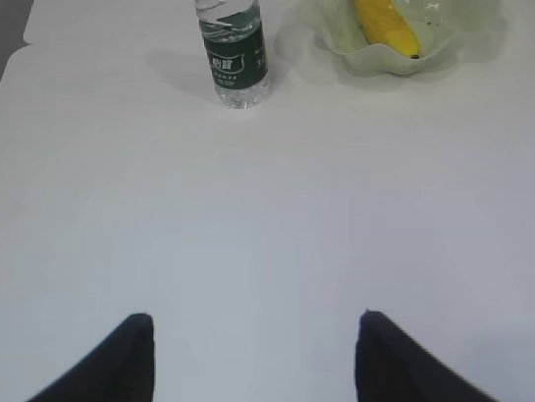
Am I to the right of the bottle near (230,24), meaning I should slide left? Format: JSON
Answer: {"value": true}
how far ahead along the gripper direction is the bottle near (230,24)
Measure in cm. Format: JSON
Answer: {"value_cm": 37.4}
